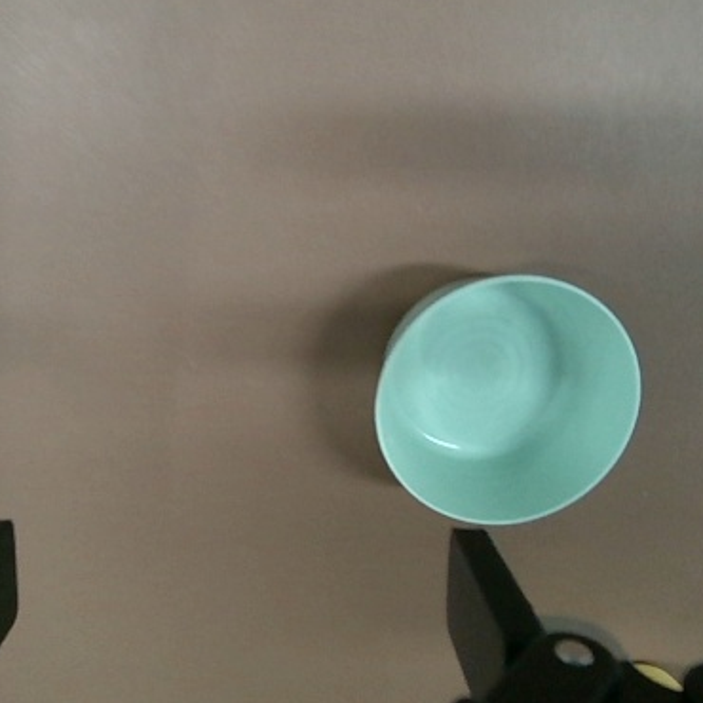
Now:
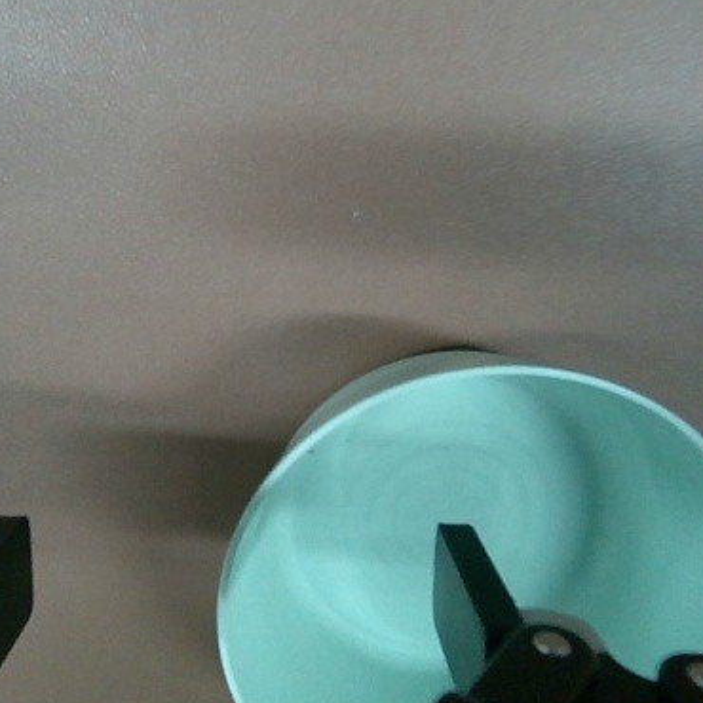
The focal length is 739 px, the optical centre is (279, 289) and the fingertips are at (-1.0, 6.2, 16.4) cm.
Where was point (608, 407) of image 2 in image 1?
[562, 298]
